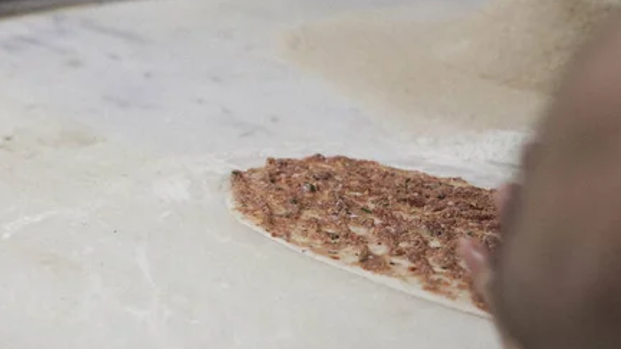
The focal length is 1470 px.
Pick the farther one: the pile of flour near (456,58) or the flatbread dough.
pile of flour

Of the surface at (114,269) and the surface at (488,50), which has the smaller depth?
surface at (114,269)

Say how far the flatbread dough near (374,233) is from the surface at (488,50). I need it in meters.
0.62

